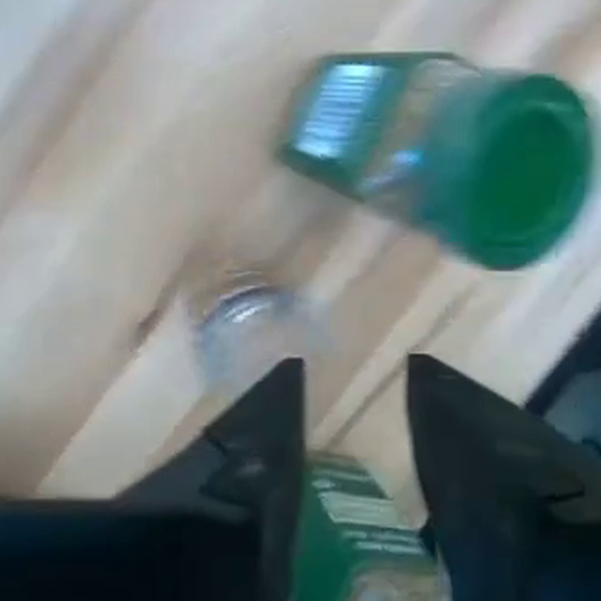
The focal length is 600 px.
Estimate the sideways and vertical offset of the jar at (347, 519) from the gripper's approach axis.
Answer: 0.010 metres right; 0.117 metres down
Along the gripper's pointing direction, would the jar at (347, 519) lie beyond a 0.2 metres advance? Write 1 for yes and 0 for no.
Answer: 0
